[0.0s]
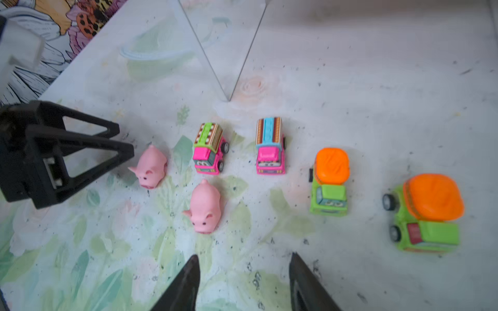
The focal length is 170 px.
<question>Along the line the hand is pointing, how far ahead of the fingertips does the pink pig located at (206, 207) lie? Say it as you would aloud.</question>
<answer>Three inches.</answer>
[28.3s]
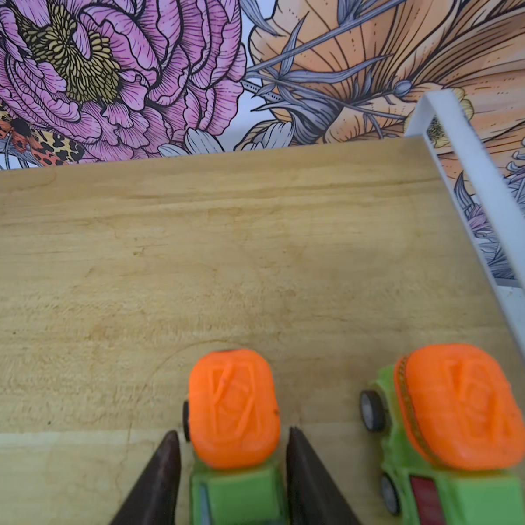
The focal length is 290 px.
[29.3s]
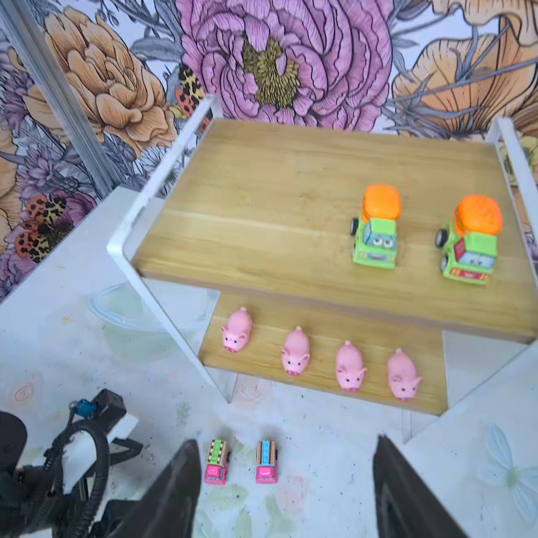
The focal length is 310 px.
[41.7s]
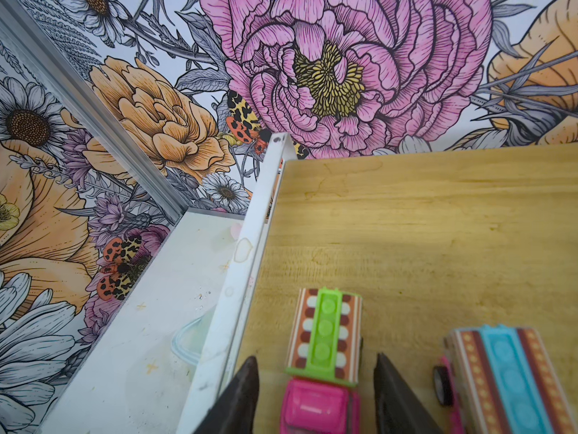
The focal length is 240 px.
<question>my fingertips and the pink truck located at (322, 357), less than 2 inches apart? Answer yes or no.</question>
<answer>Yes.</answer>
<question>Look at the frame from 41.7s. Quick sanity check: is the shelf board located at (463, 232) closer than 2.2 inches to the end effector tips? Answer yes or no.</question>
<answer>No.</answer>
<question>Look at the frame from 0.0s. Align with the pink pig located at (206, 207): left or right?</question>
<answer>Left.</answer>
